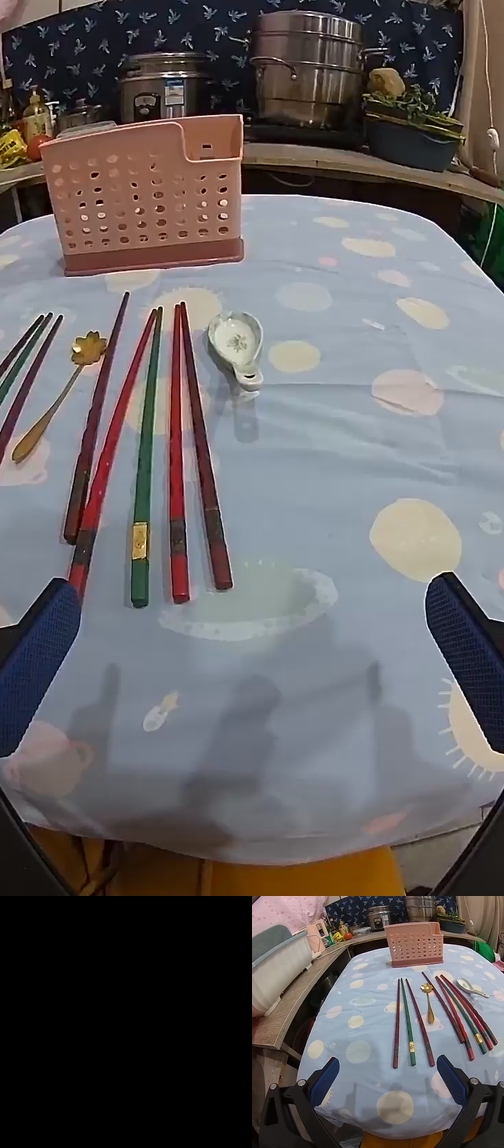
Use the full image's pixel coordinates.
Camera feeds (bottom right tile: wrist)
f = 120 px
Figure out whether the pink perforated utensil holder @ column 414, row 947 or the gold flower spoon @ column 428, row 1002 is nearer the camera. -> gold flower spoon
In this image, which is closer: the white ceramic spoon @ column 469, row 987 or the wooden counter @ column 295, row 997? -> white ceramic spoon
Report the depth value at the surface at column 342, row 954. Give it in inches. -> 27
